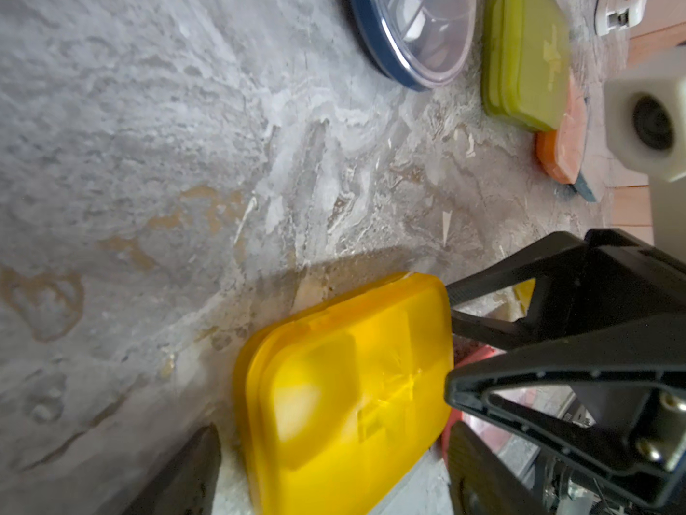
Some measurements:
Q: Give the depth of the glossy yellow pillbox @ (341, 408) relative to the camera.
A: 3.9 in
